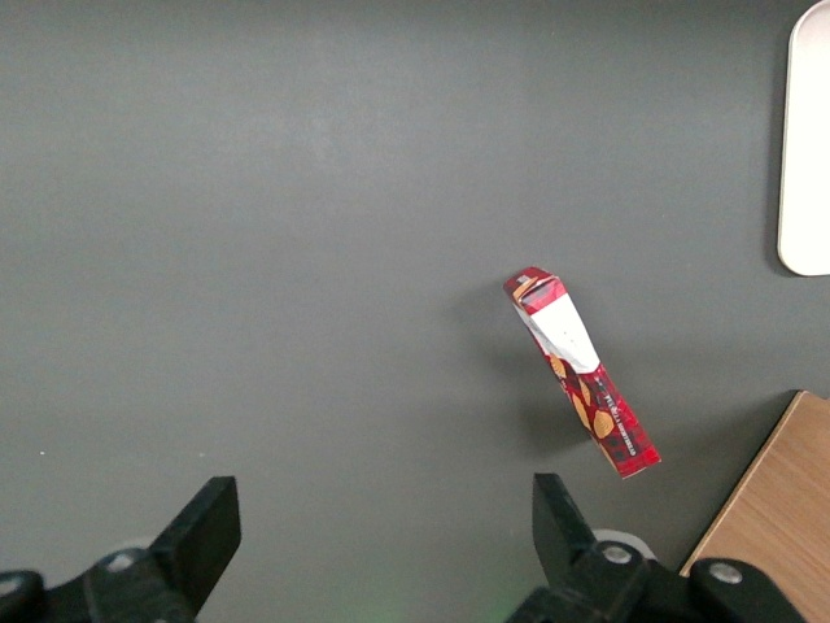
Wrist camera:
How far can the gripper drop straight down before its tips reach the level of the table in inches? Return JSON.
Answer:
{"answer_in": 16.2}
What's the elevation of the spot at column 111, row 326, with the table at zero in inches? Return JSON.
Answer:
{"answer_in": 0.0}
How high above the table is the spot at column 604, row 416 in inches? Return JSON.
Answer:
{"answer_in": 4.1}
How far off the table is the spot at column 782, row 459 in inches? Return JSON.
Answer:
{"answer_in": 1.5}
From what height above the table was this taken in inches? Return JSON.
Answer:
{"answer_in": 22.1}
